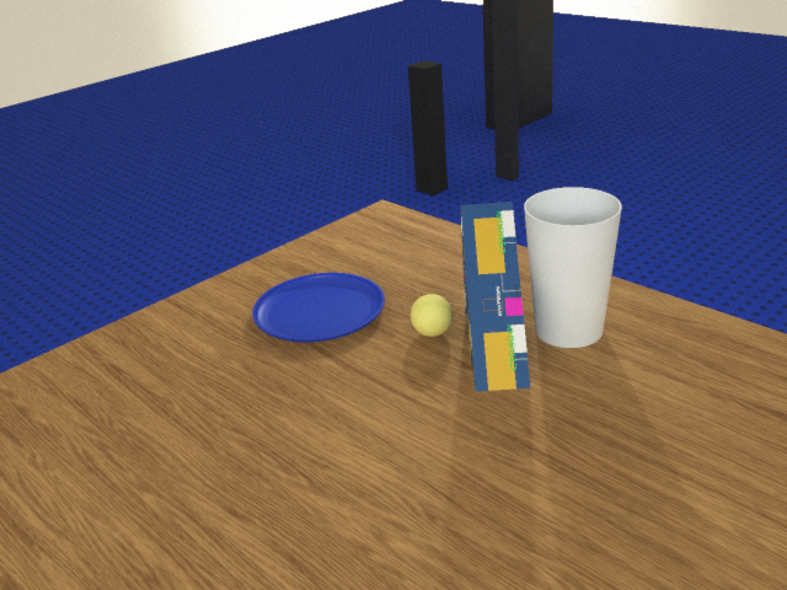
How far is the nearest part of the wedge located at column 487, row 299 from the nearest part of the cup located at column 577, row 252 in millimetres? 10 millimeters
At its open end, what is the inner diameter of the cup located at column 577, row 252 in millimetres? 85 millimeters
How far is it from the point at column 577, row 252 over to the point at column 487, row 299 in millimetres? 93 millimeters
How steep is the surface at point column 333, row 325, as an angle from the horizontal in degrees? 0°
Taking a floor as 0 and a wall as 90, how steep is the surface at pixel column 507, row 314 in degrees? 46°
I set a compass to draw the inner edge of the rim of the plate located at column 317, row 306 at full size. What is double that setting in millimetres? 137 millimeters
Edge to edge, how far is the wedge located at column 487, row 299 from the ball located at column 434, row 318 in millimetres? 13 millimeters
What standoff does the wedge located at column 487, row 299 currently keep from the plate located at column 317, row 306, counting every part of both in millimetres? 88 millimeters
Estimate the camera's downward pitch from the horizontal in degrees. 29°
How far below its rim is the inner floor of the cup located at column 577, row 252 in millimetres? 129 millimeters
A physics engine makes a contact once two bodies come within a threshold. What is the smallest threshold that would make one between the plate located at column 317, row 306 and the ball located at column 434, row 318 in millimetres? 42 millimeters
